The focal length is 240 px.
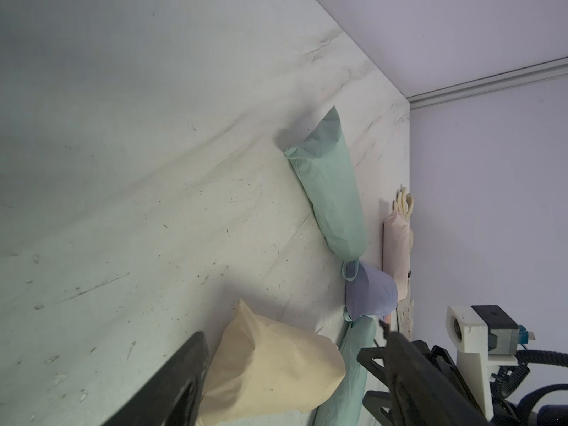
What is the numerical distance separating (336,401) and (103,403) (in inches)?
10.03

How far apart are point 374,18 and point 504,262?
64.8 centimetres

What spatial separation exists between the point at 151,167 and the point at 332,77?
0.276m

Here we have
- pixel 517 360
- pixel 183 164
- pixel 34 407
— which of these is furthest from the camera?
pixel 517 360

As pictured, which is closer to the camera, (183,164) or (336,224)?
(183,164)

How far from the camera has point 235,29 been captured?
20.8 cm

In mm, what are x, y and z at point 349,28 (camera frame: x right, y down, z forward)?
(107, -278, 374)

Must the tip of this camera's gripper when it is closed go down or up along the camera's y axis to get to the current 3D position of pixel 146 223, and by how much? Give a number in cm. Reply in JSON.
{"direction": "up", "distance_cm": 4.3}

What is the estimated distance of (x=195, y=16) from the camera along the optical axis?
182mm

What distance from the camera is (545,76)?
1.682 feet

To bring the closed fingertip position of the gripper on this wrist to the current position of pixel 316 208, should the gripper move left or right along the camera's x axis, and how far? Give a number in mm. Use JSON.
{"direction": "right", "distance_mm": 33}

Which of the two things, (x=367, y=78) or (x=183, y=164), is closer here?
(x=183, y=164)

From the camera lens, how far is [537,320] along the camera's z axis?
0.564 meters

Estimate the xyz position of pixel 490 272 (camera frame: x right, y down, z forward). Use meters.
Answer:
(0.568, 0.152, 0.618)

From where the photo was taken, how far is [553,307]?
543 mm

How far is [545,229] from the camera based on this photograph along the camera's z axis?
54.2cm

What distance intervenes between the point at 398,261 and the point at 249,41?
446 millimetres

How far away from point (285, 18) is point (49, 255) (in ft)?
0.908

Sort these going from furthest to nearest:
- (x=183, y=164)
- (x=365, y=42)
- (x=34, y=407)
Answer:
1. (x=365, y=42)
2. (x=183, y=164)
3. (x=34, y=407)

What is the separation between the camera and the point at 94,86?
14.0 centimetres

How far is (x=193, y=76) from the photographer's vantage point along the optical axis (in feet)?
0.596

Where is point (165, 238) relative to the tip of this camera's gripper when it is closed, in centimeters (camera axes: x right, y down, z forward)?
(-8.7, -3.3, 7.4)

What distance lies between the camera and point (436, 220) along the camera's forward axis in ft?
2.271

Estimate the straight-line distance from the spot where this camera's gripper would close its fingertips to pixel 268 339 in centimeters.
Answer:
10.4

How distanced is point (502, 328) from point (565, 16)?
1.728 feet

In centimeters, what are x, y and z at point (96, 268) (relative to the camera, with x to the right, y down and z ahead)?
(-10.4, 2.9, 14.3)

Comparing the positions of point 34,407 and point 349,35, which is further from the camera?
point 349,35
